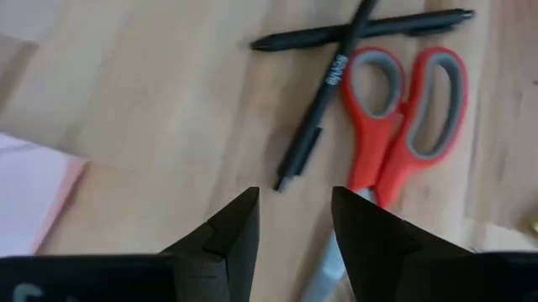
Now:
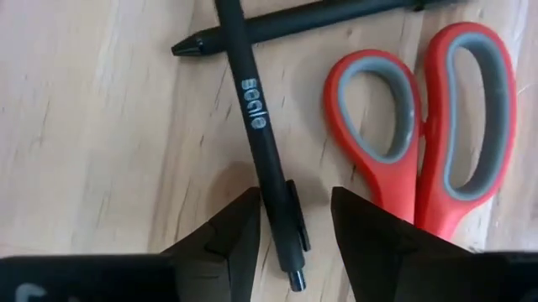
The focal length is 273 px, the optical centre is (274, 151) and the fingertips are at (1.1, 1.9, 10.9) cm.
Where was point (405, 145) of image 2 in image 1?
[389, 110]
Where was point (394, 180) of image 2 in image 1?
[375, 131]
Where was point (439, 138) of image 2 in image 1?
[414, 113]
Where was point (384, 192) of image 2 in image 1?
[366, 135]
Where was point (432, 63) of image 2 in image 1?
[418, 68]
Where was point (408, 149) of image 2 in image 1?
[390, 115]
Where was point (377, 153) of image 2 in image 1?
[370, 111]
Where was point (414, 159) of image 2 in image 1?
[392, 124]
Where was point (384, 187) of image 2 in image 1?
[367, 132]
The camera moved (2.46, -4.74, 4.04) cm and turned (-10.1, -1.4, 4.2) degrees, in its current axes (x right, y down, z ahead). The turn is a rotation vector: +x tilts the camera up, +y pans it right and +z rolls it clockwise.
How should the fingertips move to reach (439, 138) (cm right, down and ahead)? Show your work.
Match in image 1: (414, 113)
Lens distortion: small
Without the rotation = (414, 113) rotated by (10.1, 1.4, -4.2) degrees = (424, 50)
Shift in y = 50 − 138 = -88 px
Pixels from centre = 50 − 151 = -101 px
Depth = (focal length × move down − pixels from centre × move ahead) ÷ shift = (273 × (-4.74) − (-101) × 4.04) ÷ (-88) = (-1294.02 − (-408.04)) ÷ (-88) = -885.98 ÷ (-88) = 10.1 cm
Right of the camera = (x − centre x) × depth ÷ focal length = (439 − 274) × 10.1 ÷ 273 = 6.1 cm
Down from the camera = (y − centre y) × depth ÷ focal length = (138 − 151) × 10.1 ÷ 273 = -0.5 cm
From the fingertips = (right, down, depth) − fingertips = (6.1, -0.5, 10.1) − (1.1, 1.9, 10.9) = (5.0, -2.4, -0.8) cm
Would the fingertips close on that exact spot? no
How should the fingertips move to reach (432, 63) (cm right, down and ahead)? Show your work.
Match in image 1: (418, 68)
Lens distortion: small
Without the rotation = (418, 68) rotated by (10.1, 1.4, -4.2) degrees = (429, -2)
Shift in y = -2 − 63 = -65 px
Pixels from centre = -2 − 151 = -153 px
Depth = (focal length × move down − pixels from centre × move ahead) ÷ shift = (273 × (-4.74) − (-153) × 4.04) ÷ (-65) = (-1294.02 − (-618.12)) ÷ (-65) = -675.9 ÷ (-65) = 10.4 cm
Right of the camera = (x − centre x) × depth ÷ focal length = (432 − 274) × 10.4 ÷ 273 = 6.0 cm
Down from the camera = (y − centre y) × depth ÷ focal length = (63 − 151) × 10.4 ÷ 273 = -3.4 cm
From the fingertips = (right, down, depth) − fingertips = (6.0, -3.4, 10.4) − (1.1, 1.9, 10.9) = (4.9, -5.3, -0.5) cm
Would the fingertips close on that exact spot? no
